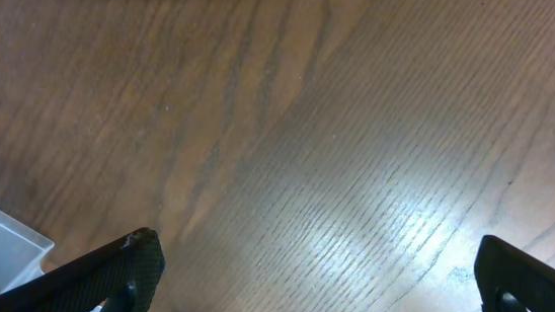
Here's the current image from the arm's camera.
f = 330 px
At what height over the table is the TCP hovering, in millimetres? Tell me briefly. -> The tool tip's height over the table is 132 mm.
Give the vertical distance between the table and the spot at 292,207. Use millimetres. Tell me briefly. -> The spot at 292,207 is 0 mm above the table.
